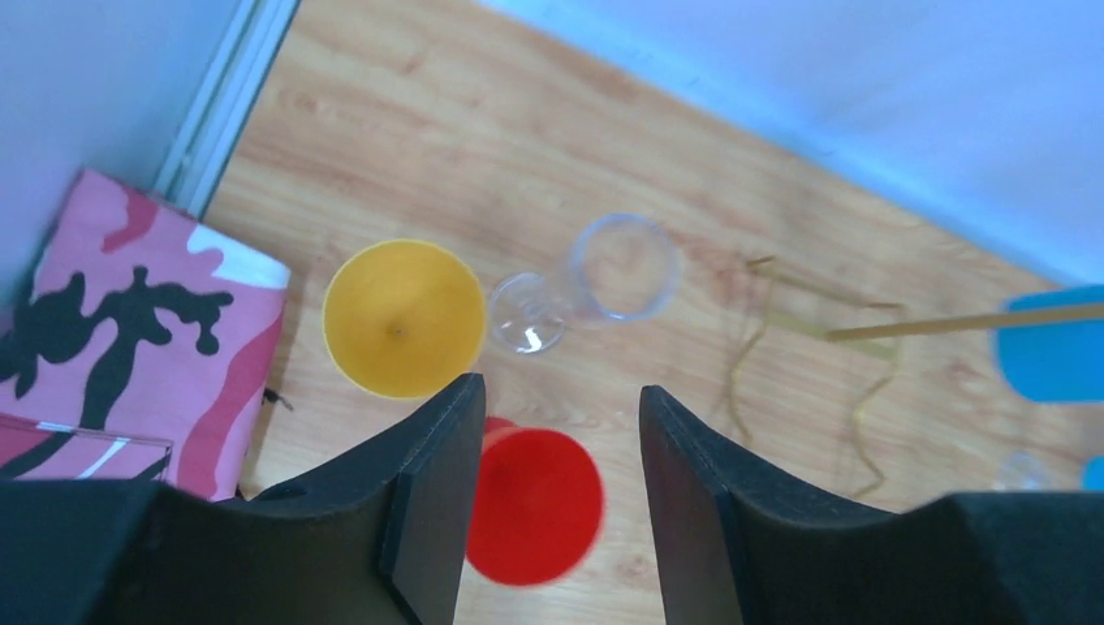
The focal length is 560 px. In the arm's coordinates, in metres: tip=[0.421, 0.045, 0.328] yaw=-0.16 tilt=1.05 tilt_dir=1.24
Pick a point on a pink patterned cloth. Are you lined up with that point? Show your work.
Pink patterned cloth: at (139, 339)
Going straight down, the gripper lands at: (448, 396)
Error right in the picture ≈ -0.192 m
Error up in the picture ≈ 0.029 m
Picture right, in the arm's axes = (cos(yaw), sin(yaw)) = (cos(-0.16), sin(-0.16)) = (0.987, -0.159)
Picture up, in the arm's axes = (-sin(yaw), cos(yaw)) = (0.159, 0.987)
Move = error right * picture right + error up * picture up = -0.192 * (0.987, -0.159) + 0.029 * (0.159, 0.987) = (-0.185, 0.059) m
New position = tip + move = (0.421, 0.045) + (-0.185, 0.059) = (0.236, 0.104) m
Length of the move = sqrt((-0.185)^2 + 0.059^2) = 0.194 m
Lined up (within 0.02 m)? 0.194 >= 0.02, so no
